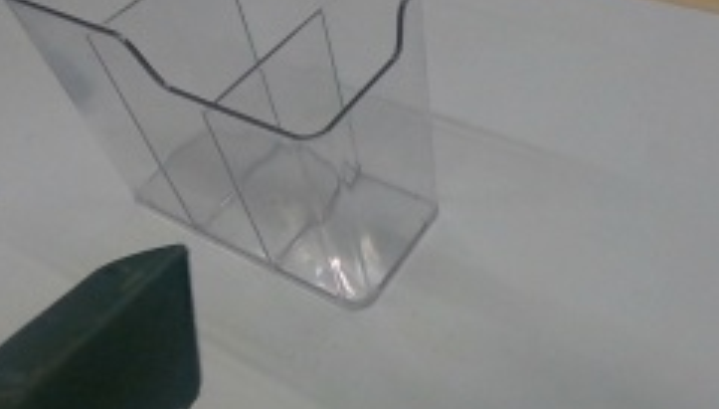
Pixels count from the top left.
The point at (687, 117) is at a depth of 10.8 in.
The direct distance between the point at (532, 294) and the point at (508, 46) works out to 5.9 in.
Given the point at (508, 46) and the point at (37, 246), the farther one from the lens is the point at (508, 46).
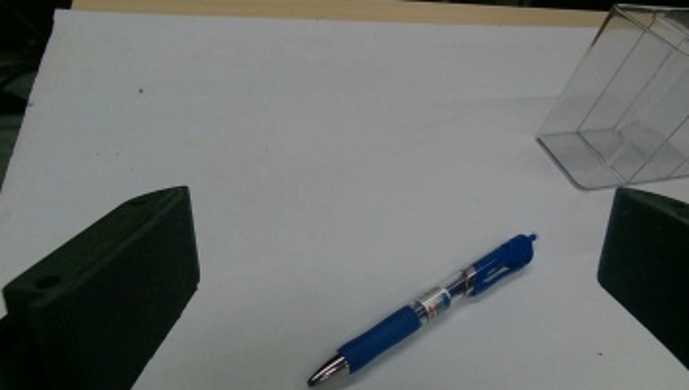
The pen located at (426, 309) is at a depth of 7.2 in.
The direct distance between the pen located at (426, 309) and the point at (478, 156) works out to 5.2 in.
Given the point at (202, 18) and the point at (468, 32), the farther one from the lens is the point at (468, 32).
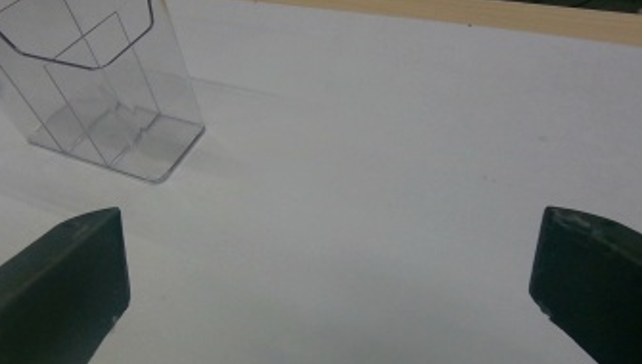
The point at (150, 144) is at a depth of 9.6 in.
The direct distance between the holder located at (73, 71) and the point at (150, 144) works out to 2.4 in.
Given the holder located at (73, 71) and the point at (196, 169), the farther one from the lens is the point at (196, 169).
